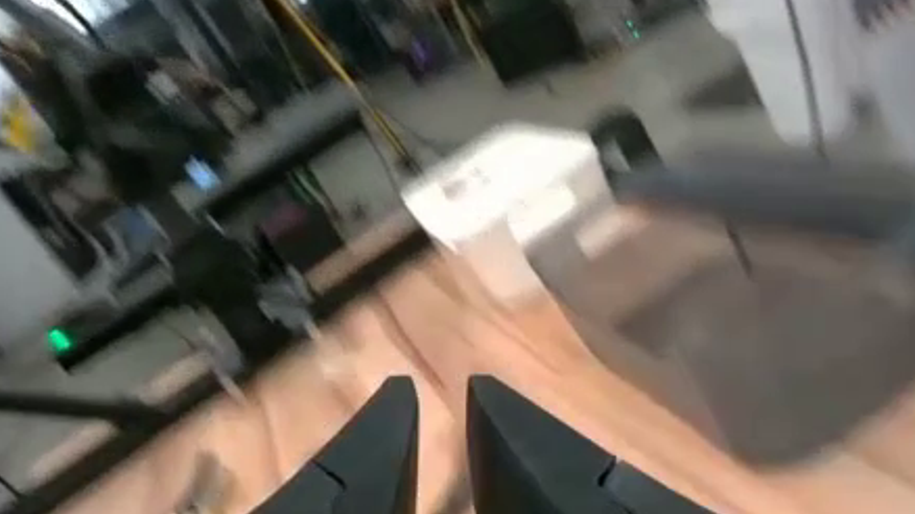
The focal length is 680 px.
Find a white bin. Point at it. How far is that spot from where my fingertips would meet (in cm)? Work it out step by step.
Where the fingertips would meet: pixel (450, 399), depth ≈ 10.9 cm
White bin: pixel (537, 187), depth ≈ 53.3 cm
Forward = object depth - fingertip depth = 53.3 - 10.9 = 42.4 cm
Right of the fingertips ≈ 11.0 cm
Down from the fingertips ≈ -9.5 cm
Straight-line distance = √(forward² + right² + down²) = √(42.4² + 11.0² + (-9.5)²) = 44.8 cm
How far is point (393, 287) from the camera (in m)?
0.735
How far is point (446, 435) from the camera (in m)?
0.460
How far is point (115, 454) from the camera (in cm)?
73.1
